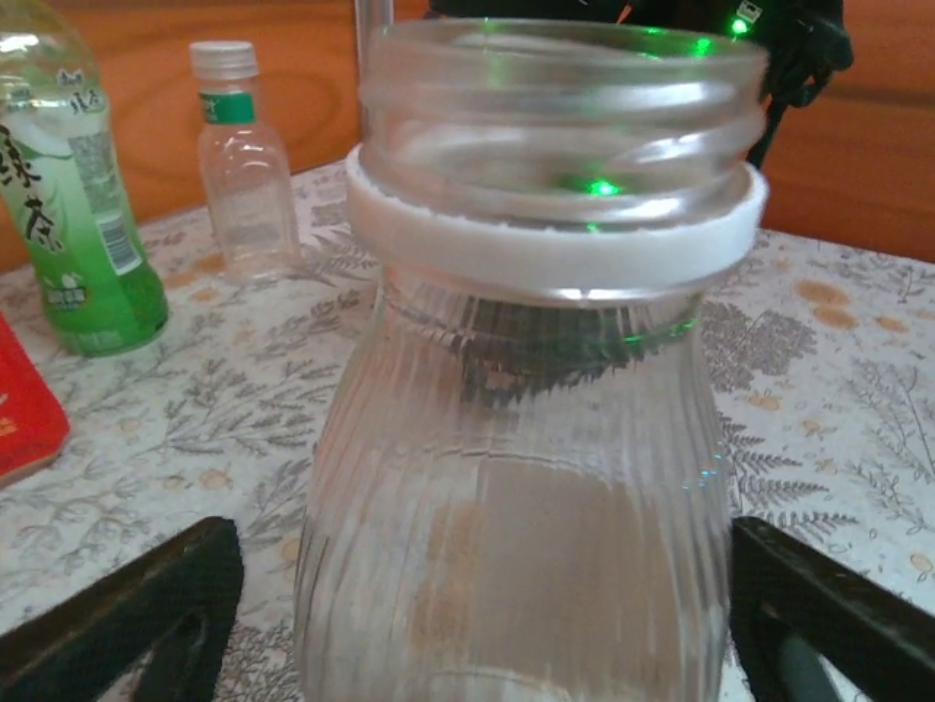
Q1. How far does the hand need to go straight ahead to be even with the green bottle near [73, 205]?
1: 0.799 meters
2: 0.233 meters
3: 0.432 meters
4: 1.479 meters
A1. 2

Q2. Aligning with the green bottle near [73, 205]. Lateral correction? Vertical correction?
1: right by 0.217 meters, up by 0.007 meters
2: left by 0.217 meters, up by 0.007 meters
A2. 2

